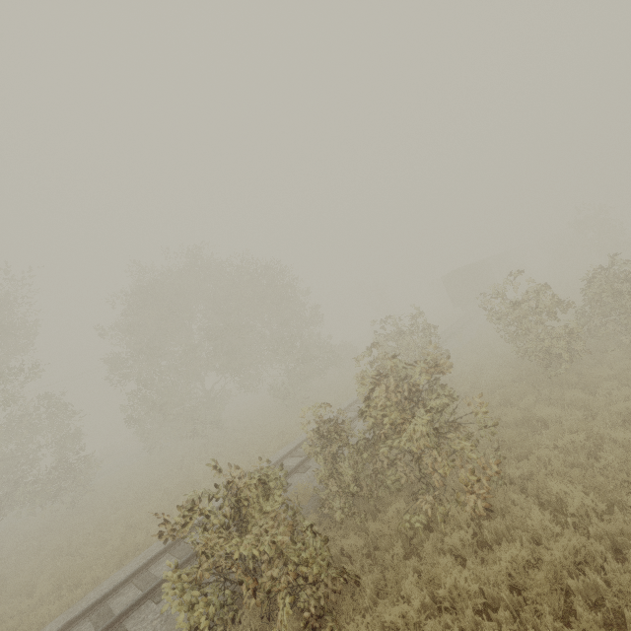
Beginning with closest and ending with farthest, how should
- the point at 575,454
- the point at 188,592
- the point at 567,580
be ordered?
the point at 567,580, the point at 188,592, the point at 575,454

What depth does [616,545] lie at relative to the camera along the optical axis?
534 cm

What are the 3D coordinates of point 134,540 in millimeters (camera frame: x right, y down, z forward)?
(-6783, 8446, 11828)

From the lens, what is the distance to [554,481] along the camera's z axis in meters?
6.35

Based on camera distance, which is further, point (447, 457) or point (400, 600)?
point (447, 457)

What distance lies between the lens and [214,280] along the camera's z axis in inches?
1017

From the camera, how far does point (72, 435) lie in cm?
2122

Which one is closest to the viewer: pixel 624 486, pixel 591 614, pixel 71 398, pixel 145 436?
pixel 591 614

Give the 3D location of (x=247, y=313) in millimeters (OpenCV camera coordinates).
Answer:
(-5730, -209, 26766)

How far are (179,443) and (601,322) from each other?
1189 inches

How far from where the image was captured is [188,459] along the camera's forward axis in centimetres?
2025

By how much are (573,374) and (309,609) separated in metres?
10.7

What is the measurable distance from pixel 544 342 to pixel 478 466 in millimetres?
6016

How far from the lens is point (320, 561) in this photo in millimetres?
5555

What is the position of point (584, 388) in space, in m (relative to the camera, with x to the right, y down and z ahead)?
(9.10, 2.49, 10.69)

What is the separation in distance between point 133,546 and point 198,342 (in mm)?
14313

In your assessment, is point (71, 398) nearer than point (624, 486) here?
No

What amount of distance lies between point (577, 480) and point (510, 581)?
8.32ft

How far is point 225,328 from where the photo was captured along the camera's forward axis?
2131 centimetres

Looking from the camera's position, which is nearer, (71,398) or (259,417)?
(259,417)

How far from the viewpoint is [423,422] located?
22.4 feet
